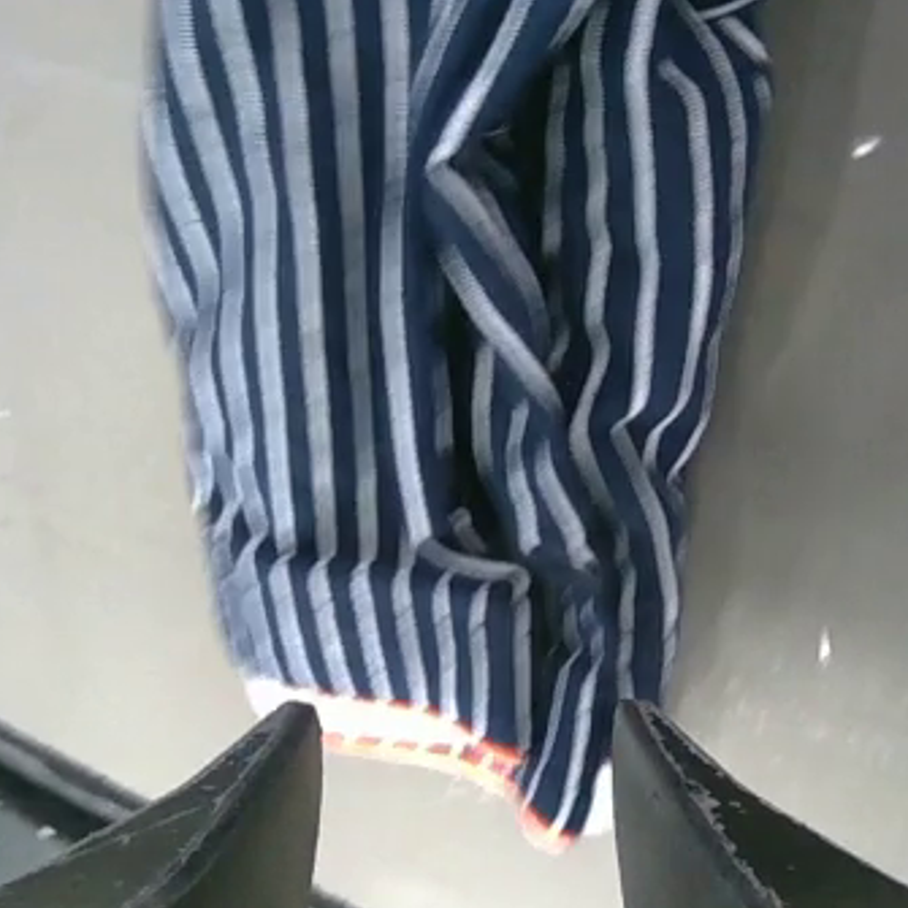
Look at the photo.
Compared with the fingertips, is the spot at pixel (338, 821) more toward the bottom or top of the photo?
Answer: bottom
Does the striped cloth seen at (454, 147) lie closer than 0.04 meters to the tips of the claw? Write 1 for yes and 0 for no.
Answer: 0
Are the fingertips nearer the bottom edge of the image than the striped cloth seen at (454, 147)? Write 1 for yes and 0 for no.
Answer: 1
